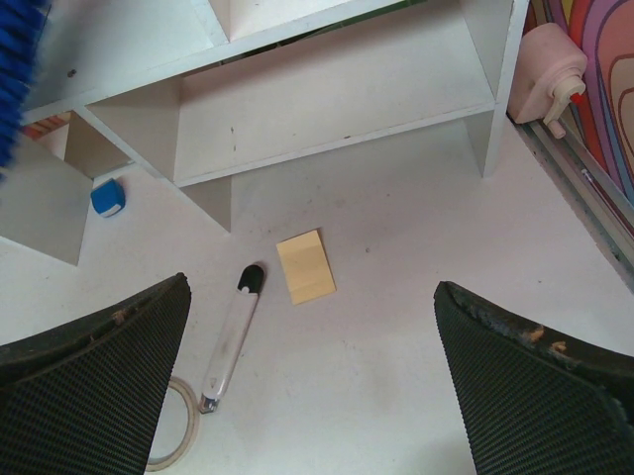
How far is the yellow note located at column 304, row 262 beyond where the jaws currently end, along the gripper axis? Round it. -> Approx. 0.19 m.
